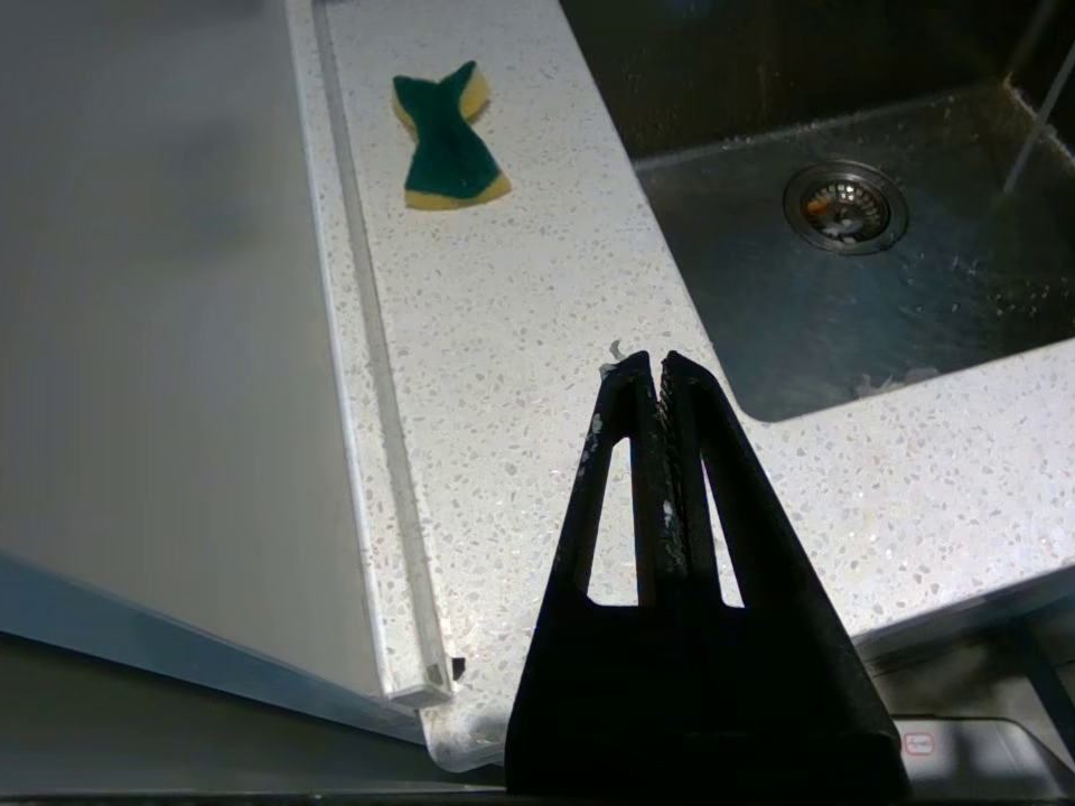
In the real world, how wide is the drain, in mm? Roughly is fine.
Answer: A grasp on the drain requires a jaw opening of about 111 mm.
Determine the distance from the sponge at pixel 456,177 to the drain at pixel 844,208. Report lengths in mm. Roughly is fine.
Answer: The distance separating the sponge at pixel 456,177 and the drain at pixel 844,208 is roughly 428 mm.
